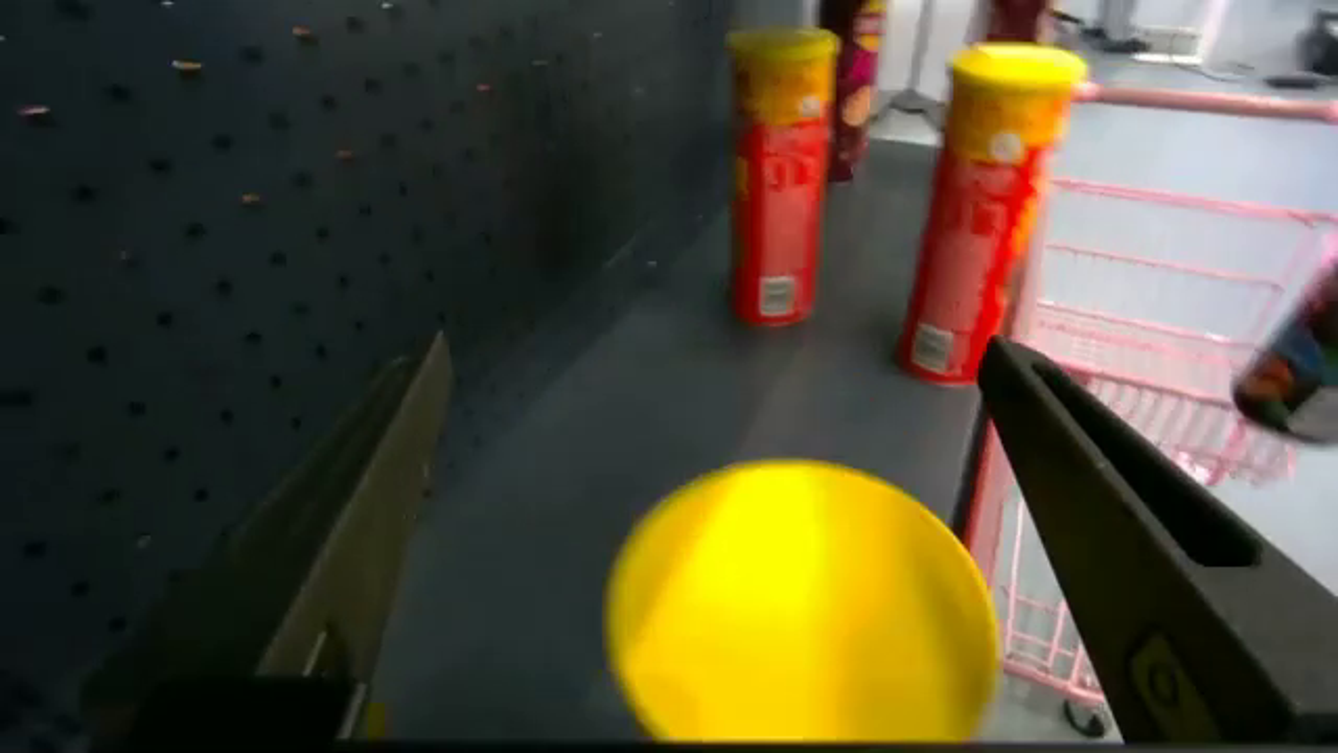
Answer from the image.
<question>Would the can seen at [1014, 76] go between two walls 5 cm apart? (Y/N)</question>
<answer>N</answer>
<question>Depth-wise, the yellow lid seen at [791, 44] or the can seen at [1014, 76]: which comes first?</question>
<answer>can</answer>
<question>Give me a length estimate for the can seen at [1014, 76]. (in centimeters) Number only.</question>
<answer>21.8</answer>
